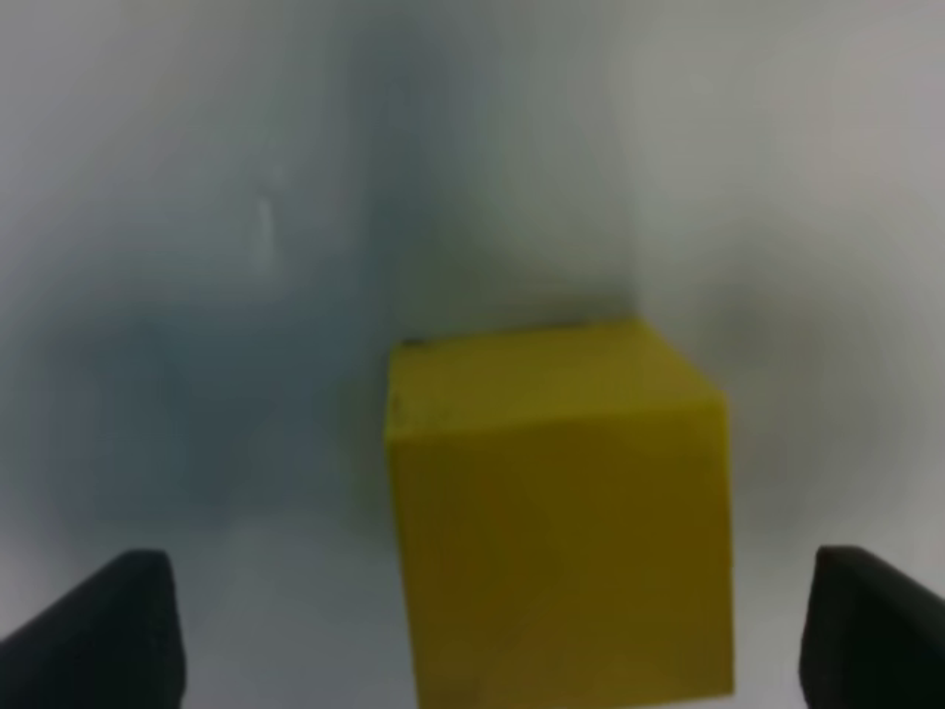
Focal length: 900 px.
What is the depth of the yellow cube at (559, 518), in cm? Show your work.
Real size ≈ 4.5 cm
Edges: (398, 534), (730, 503)
Size in pixels = √((730 - 398)² + (534 - 503)²) = 333 px
Distance from the camera = focal length × real size / size in pixels = 900 × 4.5 / 333 = 12.2 cm
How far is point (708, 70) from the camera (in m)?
0.151
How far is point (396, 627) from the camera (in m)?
0.174
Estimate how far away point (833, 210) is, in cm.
15.8
